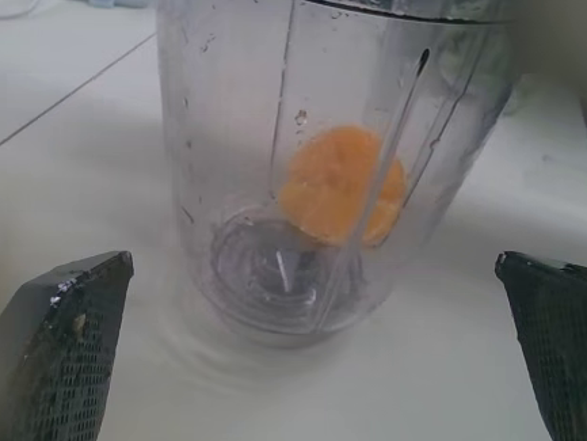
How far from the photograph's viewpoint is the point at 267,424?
201 millimetres

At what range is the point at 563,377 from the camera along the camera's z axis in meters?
0.08

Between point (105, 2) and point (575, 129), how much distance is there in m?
0.43

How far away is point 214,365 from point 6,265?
0.11 m

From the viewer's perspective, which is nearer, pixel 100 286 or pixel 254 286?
pixel 100 286

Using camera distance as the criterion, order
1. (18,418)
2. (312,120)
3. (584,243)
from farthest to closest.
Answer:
(584,243) > (312,120) > (18,418)

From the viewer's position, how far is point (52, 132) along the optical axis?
0.32m

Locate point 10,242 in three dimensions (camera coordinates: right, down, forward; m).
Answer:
(-0.135, 0.010, 0.247)

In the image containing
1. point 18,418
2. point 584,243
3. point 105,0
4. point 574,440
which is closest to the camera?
point 18,418

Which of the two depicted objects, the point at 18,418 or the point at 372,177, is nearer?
the point at 18,418

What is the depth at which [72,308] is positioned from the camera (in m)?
0.07

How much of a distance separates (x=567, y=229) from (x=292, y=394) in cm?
22.1

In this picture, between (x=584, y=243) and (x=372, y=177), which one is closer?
(x=372, y=177)

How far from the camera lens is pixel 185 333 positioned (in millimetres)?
228

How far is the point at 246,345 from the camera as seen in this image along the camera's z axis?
8.93 inches

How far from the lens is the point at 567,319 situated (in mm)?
82

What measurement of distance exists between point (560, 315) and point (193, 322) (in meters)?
0.17

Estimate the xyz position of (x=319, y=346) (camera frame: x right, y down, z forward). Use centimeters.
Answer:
(1.1, 5.5, 23.2)

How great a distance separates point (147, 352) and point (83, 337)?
151 mm

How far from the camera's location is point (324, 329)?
0.767ft

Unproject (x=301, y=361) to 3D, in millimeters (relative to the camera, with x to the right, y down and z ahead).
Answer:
(3, 60, 226)

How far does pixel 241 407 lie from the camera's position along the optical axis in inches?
8.05
